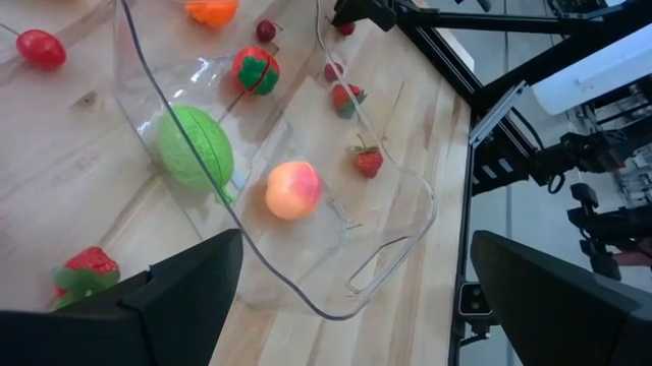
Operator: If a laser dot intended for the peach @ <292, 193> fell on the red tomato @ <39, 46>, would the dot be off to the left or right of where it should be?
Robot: left
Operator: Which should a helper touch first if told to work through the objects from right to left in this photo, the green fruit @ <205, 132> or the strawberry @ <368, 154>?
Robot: the strawberry
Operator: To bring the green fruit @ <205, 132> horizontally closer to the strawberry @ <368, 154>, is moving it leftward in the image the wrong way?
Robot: yes
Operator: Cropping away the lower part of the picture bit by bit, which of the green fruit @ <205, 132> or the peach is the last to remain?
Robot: the green fruit
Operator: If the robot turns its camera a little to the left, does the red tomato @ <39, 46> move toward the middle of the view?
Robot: yes
